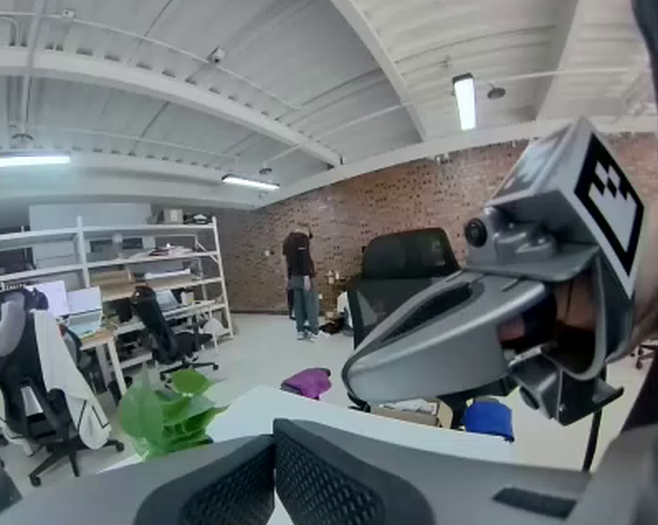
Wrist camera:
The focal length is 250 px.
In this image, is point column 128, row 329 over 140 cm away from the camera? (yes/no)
yes
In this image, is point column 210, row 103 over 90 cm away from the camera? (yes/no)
yes
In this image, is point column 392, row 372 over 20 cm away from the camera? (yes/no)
no
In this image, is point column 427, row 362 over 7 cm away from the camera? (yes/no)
yes
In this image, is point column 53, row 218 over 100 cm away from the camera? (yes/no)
yes
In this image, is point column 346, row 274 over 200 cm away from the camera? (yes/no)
yes
